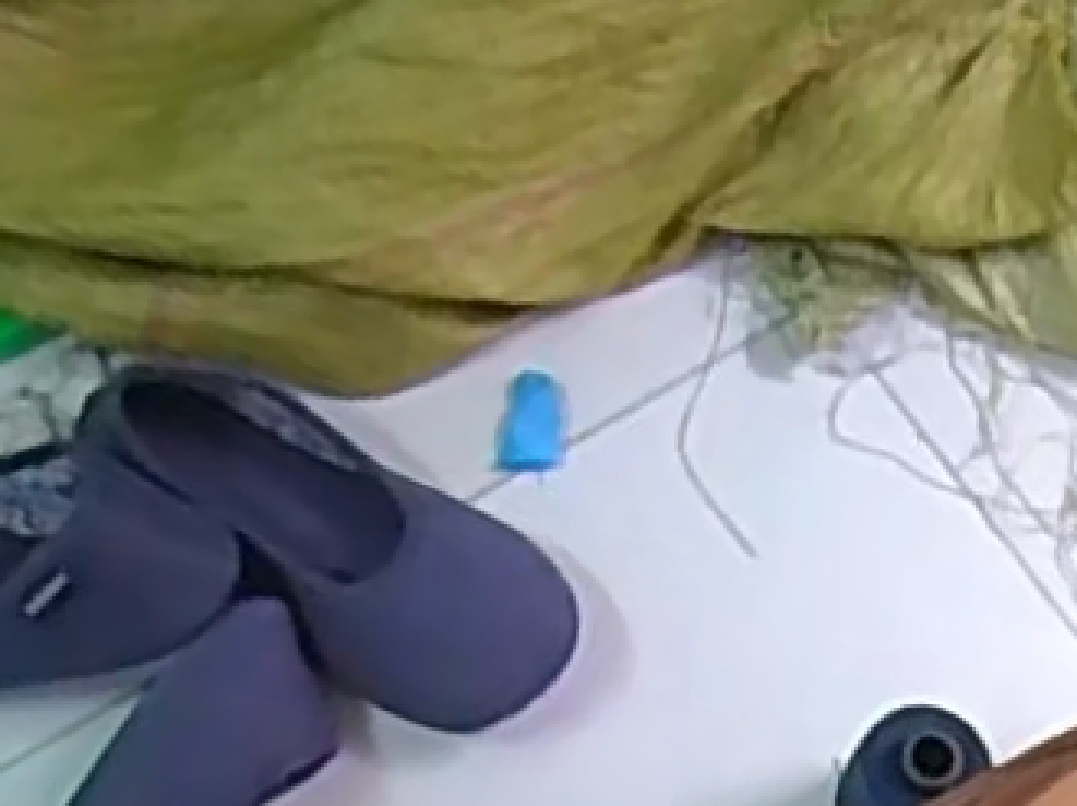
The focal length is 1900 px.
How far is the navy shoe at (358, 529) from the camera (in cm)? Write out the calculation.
Opposite edges: (85, 407), (552, 684)
Real span parallel to the image plane ≈ 24.4 cm
Span in the image = sqrt((552 - 85)^2 + (684 - 407)^2) = 543 px
Distance from the camera = focal length * real span / span in the image = 1900 * 24.4 / 543 = 85.4 cm
